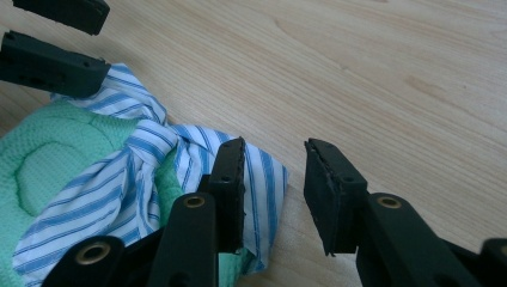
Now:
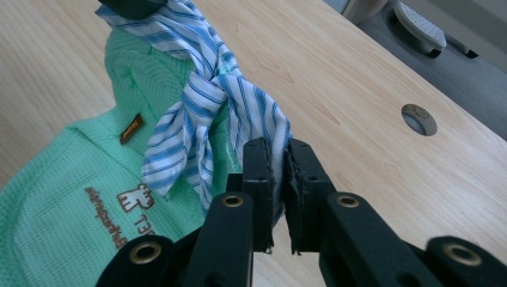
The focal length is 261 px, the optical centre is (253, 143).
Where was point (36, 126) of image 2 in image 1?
out of view
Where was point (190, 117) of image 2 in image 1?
moved
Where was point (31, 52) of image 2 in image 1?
out of view
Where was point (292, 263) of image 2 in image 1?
hidden
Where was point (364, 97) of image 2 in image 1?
out of view
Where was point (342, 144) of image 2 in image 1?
[401, 29]
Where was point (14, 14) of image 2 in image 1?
out of view
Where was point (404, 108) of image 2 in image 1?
out of view
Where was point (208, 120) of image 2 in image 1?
moved
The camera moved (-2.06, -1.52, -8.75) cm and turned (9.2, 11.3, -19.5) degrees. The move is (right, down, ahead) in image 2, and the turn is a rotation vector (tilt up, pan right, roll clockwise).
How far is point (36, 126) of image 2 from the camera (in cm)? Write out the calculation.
Same point in image 1: out of view, so can't triangulate
Depth by eye ≈ 20.8 cm
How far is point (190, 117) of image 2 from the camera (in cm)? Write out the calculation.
Same point in image 1: it moved, so can't triangulate
Depth by eye ≈ 10.8 cm
